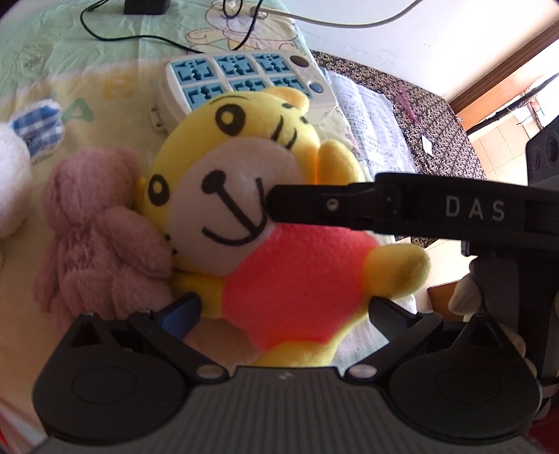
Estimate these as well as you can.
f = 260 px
Q1. distance from camera to the yellow tiger plush at pixel (245, 196)?
A1. 4.7 inches

Q2. Figure out the depth difference between the pink plush at pixel (94, 231) and the closer point at (398, 428)
A2. 2.7 inches

Q3. Let me know the depth of the point at (424, 206).
A3. 2.9 inches

Q4. The point at (262, 173) — depth?
A4. 4.8 inches

